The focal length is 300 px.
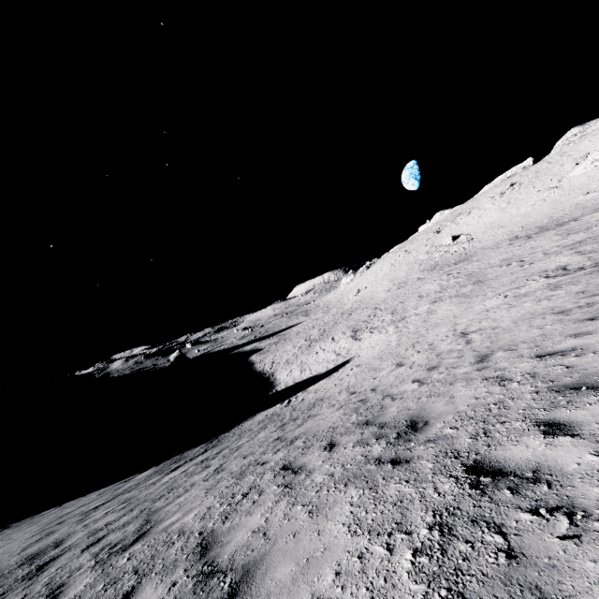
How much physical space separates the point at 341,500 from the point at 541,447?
2493 mm

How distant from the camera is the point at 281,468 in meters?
6.50

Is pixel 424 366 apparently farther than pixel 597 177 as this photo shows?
No

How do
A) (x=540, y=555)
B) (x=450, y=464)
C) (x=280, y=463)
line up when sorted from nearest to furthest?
(x=540, y=555) < (x=450, y=464) < (x=280, y=463)

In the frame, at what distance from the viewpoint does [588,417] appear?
345cm

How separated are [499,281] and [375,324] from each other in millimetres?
14041

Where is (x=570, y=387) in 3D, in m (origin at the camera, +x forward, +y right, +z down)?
(4.32, 3.91, 1.28)

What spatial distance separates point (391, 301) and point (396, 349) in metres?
21.1

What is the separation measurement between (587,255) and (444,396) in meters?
15.8

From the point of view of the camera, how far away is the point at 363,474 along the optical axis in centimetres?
454

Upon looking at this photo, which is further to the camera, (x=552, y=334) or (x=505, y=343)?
(x=505, y=343)

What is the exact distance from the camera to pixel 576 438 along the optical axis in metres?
3.20

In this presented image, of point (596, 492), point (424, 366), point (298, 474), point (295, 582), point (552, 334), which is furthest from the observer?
point (424, 366)

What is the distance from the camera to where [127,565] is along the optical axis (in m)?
4.81

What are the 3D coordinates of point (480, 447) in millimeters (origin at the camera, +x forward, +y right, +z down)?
(3898, 2357, 1931)

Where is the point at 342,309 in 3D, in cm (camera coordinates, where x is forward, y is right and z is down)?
(6162, 876, 202)

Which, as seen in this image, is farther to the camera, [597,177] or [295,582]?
[597,177]

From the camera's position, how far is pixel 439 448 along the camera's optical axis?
4.37 meters

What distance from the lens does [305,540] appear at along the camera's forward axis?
353cm

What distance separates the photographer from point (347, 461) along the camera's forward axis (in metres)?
5.31

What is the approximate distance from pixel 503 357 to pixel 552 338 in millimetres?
1124

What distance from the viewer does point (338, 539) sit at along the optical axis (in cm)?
328

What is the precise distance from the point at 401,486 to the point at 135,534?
5.87 metres
